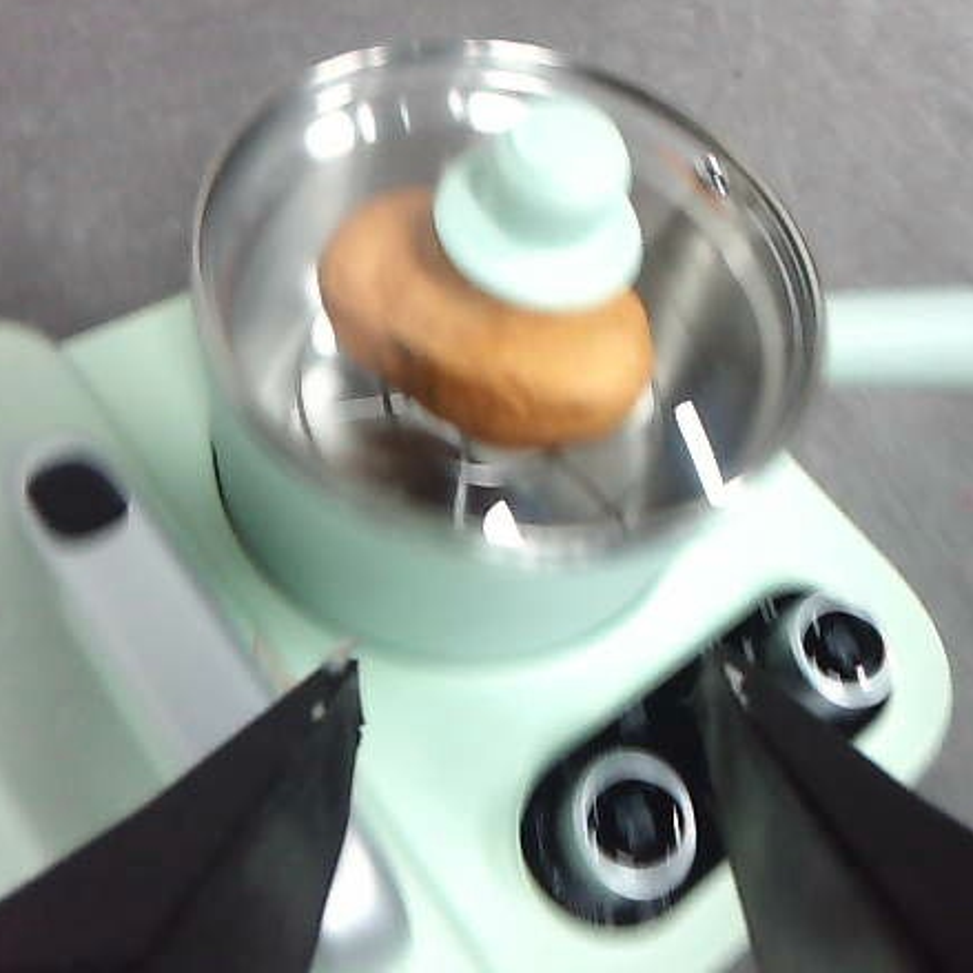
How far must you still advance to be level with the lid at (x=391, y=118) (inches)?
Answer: 7.5 in ahead.
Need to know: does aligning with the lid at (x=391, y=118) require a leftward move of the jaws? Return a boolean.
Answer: true
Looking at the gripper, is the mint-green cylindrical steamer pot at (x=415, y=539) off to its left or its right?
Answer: Left, that's it.
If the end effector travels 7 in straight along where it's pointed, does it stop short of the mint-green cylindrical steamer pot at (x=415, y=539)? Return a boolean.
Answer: false
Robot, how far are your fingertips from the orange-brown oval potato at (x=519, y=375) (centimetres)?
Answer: 13.3 cm.
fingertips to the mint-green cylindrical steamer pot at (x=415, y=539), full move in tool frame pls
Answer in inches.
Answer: You'd move 1.0 in to the left, 1.0 in down and 3.6 in forward.
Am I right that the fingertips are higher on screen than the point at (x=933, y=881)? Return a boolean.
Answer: True.
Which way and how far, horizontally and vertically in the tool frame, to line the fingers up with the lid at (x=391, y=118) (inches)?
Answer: The in-plane displacement from the gripper axis to the lid at (x=391, y=118) amounts to 1.6 in to the left and 2.2 in up.
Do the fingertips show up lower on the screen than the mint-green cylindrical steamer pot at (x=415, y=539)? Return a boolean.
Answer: True.
